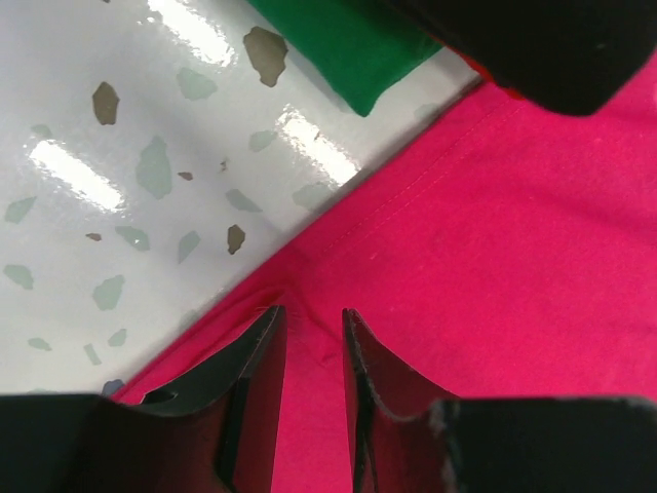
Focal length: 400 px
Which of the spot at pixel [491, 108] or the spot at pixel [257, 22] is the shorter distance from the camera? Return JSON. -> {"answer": "spot at pixel [257, 22]"}
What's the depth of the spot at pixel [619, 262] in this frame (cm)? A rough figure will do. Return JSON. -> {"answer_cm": 21}
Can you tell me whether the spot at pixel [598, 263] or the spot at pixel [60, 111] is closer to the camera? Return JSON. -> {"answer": "spot at pixel [60, 111]"}
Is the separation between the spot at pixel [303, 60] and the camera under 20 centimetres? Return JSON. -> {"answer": true}
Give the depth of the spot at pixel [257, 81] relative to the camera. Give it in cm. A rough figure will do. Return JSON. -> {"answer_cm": 15}
